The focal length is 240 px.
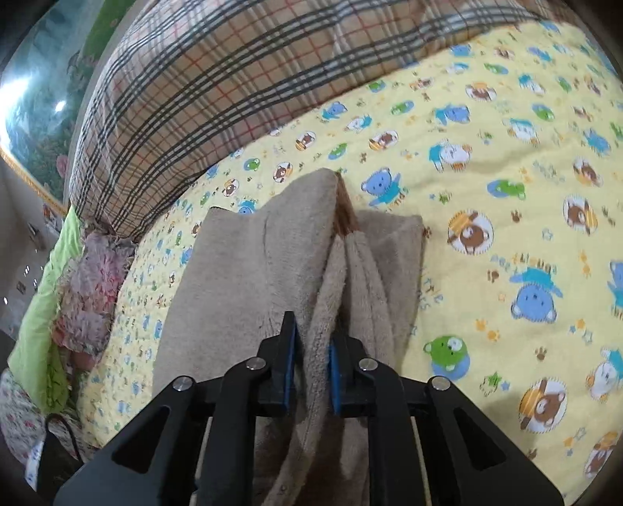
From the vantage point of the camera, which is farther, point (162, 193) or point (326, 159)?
point (162, 193)

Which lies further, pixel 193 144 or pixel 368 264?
pixel 193 144

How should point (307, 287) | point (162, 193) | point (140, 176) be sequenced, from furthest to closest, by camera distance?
point (162, 193) → point (140, 176) → point (307, 287)

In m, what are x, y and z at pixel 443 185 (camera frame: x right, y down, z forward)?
(0.097, -0.052, 0.149)

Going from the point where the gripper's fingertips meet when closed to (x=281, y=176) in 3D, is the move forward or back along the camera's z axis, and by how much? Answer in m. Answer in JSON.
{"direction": "forward", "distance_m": 0.168}

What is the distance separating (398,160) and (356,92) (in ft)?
0.531

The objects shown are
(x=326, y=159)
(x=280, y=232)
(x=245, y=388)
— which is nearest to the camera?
(x=245, y=388)

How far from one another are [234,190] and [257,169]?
4.7cm

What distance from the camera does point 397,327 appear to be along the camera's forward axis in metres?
0.126

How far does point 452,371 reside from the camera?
0.101 meters

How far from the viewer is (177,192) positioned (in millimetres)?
462

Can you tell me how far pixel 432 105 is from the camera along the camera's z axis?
17.7cm

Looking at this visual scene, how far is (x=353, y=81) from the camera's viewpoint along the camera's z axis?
259 millimetres

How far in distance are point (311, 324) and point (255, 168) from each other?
27.9 cm

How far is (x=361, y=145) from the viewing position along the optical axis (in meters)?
0.221

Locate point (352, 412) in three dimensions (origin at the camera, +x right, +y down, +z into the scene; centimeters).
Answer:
(1.4, 5.0, 6.5)

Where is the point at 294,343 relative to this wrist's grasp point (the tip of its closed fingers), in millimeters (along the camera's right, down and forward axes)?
(-8, 1, -29)

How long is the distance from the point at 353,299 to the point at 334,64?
306 millimetres

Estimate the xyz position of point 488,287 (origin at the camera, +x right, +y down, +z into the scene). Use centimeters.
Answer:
(10.2, 1.7, 10.8)

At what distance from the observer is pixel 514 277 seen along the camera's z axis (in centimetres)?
9.8

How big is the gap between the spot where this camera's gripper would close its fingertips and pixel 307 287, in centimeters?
2.3

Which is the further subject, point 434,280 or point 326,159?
point 326,159

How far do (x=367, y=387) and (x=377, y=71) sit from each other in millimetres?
345

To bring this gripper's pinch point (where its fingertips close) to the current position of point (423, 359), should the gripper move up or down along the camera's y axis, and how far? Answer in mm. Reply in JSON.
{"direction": "down", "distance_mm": 21}

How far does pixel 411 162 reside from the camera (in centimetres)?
17.3

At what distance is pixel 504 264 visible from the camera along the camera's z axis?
0.105 meters

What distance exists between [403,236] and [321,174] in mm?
73
